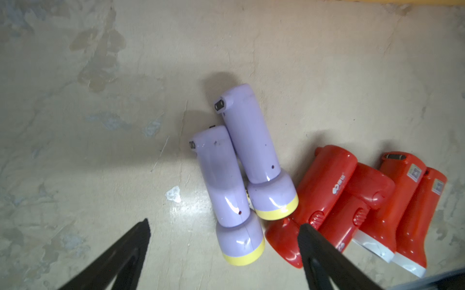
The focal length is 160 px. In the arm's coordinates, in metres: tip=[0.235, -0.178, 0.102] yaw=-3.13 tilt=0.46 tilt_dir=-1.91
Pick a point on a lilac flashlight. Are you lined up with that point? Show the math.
Lilac flashlight: pixel (270, 188)
Where the gripper would land: (216, 197)
Error right in the image ≈ 0.048 m
Error up in the image ≈ 0.007 m
Image right, in the arm's axes = (cos(yaw), sin(yaw)) = (cos(-3.13), sin(-3.13)) = (-1.000, -0.012)
Image up, in the arm's axes = (-sin(yaw), cos(yaw)) = (0.012, -1.000)
Move = error right · image right + error up · image up = 0.048 · (-1.000, -0.012) + 0.007 · (0.012, -1.000) = (-0.048, -0.008) m
Goal = tip + move = (0.235, -0.178) + (-0.048, -0.008) = (0.187, -0.186) m
Length of the move = √((-0.048)² + (-0.008)²) = 0.049 m
Lined up (within 0.02 m)? 0.049 ≥ 0.02, so no
